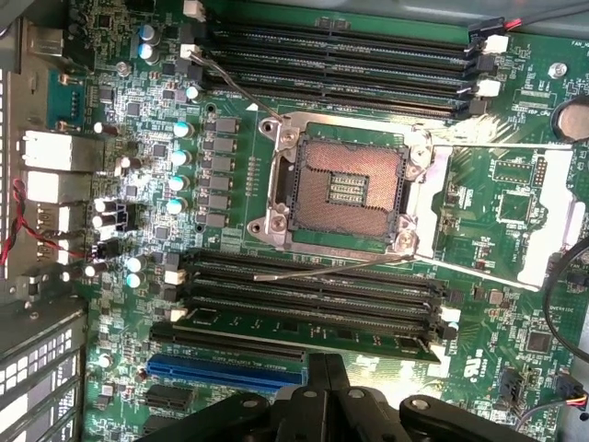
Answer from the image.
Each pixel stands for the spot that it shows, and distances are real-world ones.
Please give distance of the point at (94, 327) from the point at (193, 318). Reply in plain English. About 0.074 metres apart.
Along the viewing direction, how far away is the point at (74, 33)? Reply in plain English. Around 0.193 metres.
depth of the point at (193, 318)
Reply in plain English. Looks like 0.191 metres.
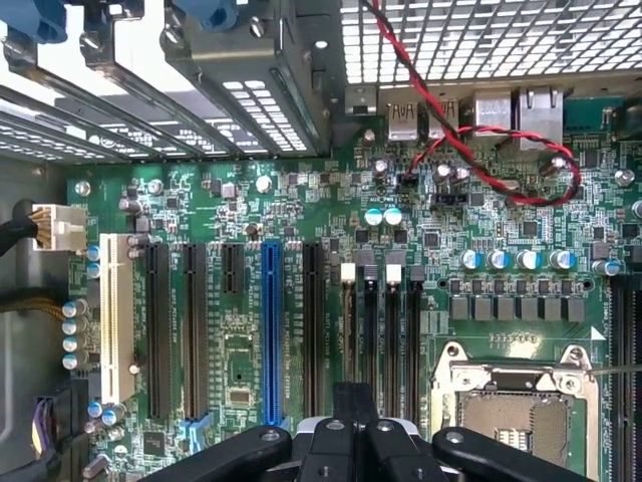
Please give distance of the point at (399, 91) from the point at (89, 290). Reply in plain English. About 0.186 metres apart.
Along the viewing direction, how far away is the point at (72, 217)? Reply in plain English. Around 0.202 metres.
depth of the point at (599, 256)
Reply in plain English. Looks like 0.182 metres.
